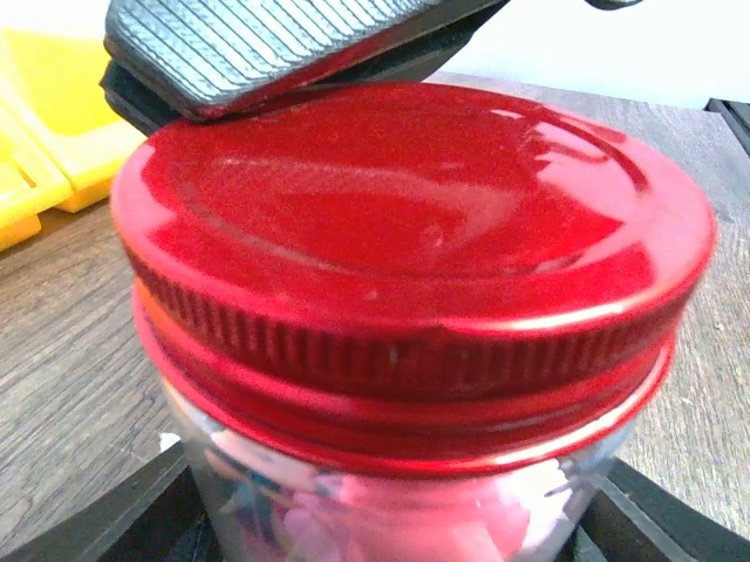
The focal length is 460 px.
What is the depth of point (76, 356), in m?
0.174
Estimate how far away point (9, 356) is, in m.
0.172
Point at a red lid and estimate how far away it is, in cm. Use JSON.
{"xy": [413, 275], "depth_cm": 4.5}
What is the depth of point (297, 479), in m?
0.050
